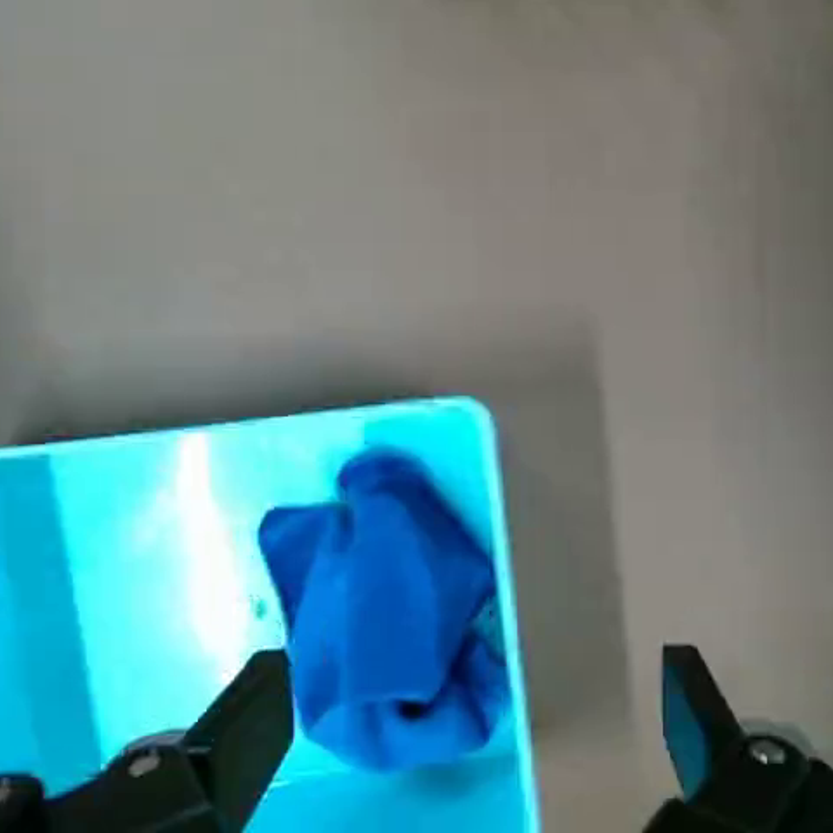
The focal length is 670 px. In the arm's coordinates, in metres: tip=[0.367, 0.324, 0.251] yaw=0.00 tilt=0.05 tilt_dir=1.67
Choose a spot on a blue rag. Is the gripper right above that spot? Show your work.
Blue rag: pixel (384, 582)
Spot straight below the gripper: (503, 515)
Offset right in the picture ≈ -0.065 m
Offset up in the picture ≈ -0.045 m
Picture right, in the arm's axes = (cos(yaw), sin(yaw)) = (cos(0.00), sin(0.00)) = (1.000, 0.000)
Picture up, in the arm's axes = (-sin(yaw), cos(yaw)) = (0.000, 1.000)
Move = offset right × picture right + offset up × picture up = -0.065 × (1.000, 0.000) + (-0.045) × (0.000, 1.000) = (-0.065, -0.045) m
Target = tip + move = (0.367, 0.324) + (-0.065, -0.045) = (0.302, 0.279) m
Length of the move = √((-0.065)² + (-0.045)²) = 0.079 m
Lined up (within 0.02 m)? 0.079 ≥ 0.02, so no
